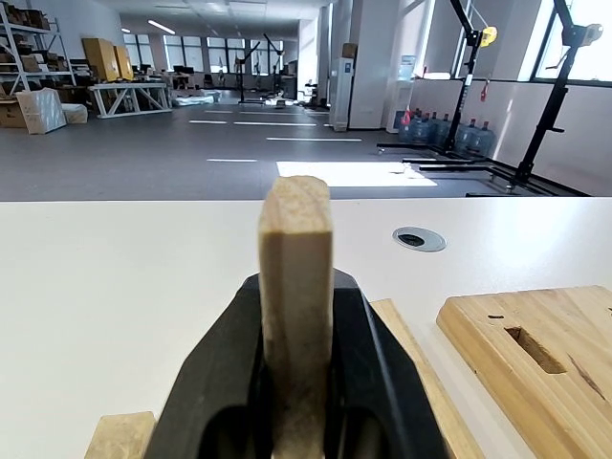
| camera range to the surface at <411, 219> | 15.5 in |
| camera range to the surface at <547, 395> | 5.8 in |
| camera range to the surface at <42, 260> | 11.2 in |
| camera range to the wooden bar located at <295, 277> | 2.2 in |
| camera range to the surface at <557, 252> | 13.0 in |
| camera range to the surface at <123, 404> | 6.6 in |
